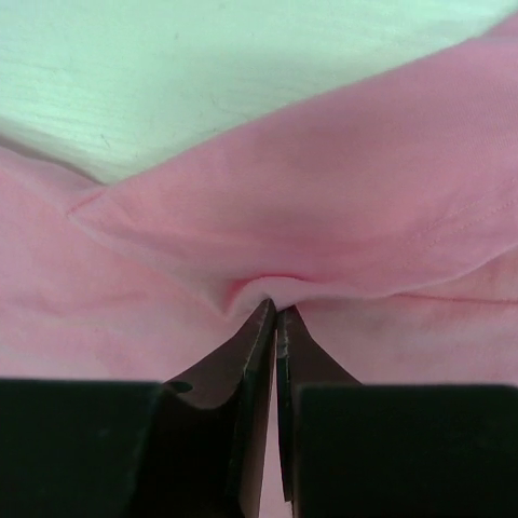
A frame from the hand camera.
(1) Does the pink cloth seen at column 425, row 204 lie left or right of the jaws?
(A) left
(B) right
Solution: (B) right
